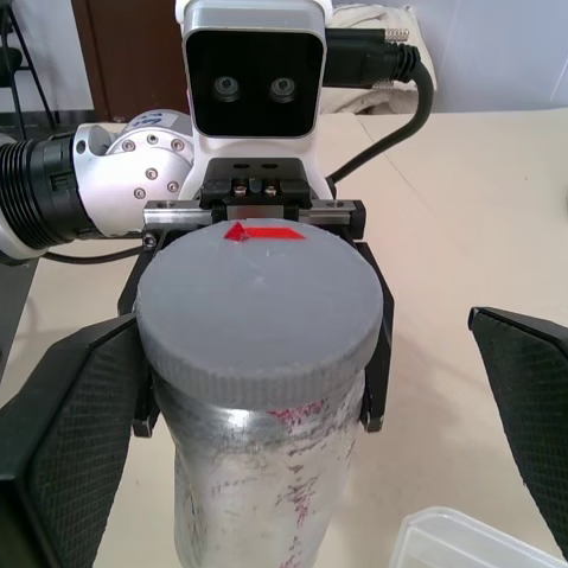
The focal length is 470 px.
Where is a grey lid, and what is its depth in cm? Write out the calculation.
Location: (254, 323)
Edge pixels: (136, 314), (381, 314)
Apparent size = 381 - 136 = 245 px
Real size: about 4.5 cm
Distance from the camera = focal length * real size / apparent size = 470 * 4.5 / 245 = 8.6 cm
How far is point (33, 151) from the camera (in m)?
0.227
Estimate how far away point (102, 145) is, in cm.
23.3
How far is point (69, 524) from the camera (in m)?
0.064
